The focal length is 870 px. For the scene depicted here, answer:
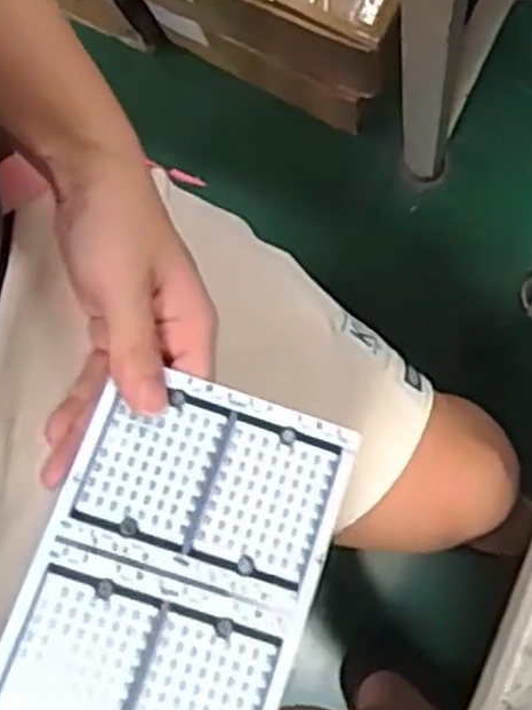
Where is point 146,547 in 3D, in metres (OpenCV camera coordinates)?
(-0.049, 0.078, 0.405)

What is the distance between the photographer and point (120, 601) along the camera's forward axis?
15.87 inches

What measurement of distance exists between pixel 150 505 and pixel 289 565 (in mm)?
66

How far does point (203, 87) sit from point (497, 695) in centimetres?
84.8

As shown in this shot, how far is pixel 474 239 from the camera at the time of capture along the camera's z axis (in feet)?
3.603

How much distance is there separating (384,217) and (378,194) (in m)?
0.032

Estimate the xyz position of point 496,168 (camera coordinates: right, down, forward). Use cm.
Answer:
(30.6, -24.7, 111.5)

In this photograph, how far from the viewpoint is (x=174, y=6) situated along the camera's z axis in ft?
3.207

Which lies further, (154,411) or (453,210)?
(453,210)

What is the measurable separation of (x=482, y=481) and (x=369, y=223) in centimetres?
61.5

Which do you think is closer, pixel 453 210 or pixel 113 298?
pixel 113 298

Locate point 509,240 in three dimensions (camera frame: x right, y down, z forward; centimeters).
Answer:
(31.1, -14.5, 107.8)

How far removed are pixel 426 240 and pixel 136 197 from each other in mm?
761

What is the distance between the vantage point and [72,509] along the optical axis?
40.7cm

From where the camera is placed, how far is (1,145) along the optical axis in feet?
1.724

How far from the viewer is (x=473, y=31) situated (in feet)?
3.181

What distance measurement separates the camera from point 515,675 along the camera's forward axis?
52.6cm

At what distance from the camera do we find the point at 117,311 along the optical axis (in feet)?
1.302

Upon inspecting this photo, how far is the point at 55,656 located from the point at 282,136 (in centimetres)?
86.1

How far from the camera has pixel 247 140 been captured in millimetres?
1150
